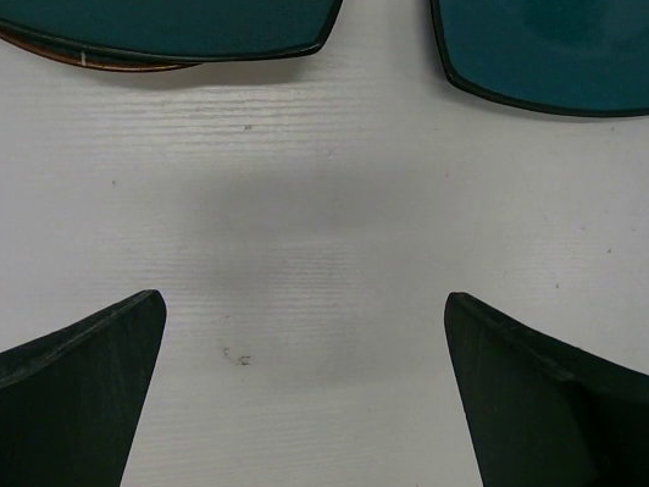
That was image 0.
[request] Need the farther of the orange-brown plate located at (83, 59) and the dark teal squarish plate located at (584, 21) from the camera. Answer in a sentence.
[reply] Ranking the orange-brown plate located at (83, 59) and the dark teal squarish plate located at (584, 21) by depth, the farther comes out as the dark teal squarish plate.
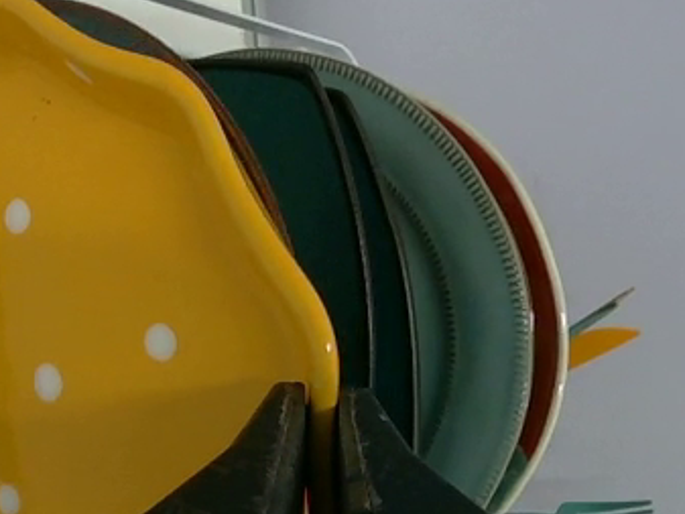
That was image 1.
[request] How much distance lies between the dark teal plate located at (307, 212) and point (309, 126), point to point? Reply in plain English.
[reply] Straight-line distance, the dark teal plate located at (307, 212) to point (309, 126): 26 millimeters.
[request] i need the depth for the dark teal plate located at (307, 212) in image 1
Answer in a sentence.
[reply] The estimated depth of the dark teal plate located at (307, 212) in image 1 from the camera is 242 millimeters.
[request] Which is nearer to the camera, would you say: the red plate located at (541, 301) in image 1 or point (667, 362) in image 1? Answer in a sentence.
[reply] Of the two, the red plate located at (541, 301) in image 1 and point (667, 362) in image 1, the one nearest the camera is the red plate located at (541, 301) in image 1.
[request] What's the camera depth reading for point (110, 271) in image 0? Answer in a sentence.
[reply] Relative to the camera, point (110, 271) in image 0 sits at a depth of 251 millimeters.
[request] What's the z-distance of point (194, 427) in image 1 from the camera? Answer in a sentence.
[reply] The range from the camera to point (194, 427) in image 1 is 153 millimeters.
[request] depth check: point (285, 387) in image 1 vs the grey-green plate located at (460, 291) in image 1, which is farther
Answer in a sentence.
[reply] Of the two, point (285, 387) in image 1 and the grey-green plate located at (460, 291) in image 1, the farther is the grey-green plate located at (460, 291) in image 1.
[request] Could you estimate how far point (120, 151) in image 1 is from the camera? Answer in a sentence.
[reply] Relative to the camera, point (120, 151) in image 1 sits at a depth of 161 millimeters.
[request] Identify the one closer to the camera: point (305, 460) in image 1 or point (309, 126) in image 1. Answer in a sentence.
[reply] Measured from the camera, the closer of point (305, 460) in image 1 and point (309, 126) in image 1 is point (305, 460) in image 1.
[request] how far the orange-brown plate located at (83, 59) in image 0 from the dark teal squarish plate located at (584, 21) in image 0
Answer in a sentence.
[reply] The dark teal squarish plate located at (584, 21) in image 0 lies at a distance from the orange-brown plate located at (83, 59) in image 0 of about 242 millimeters.
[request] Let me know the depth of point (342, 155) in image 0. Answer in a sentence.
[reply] Looking through the camera, point (342, 155) in image 0 is about 258 millimeters away.
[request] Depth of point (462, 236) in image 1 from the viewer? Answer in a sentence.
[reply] From the lens, point (462, 236) in image 1 is about 274 millimeters away.
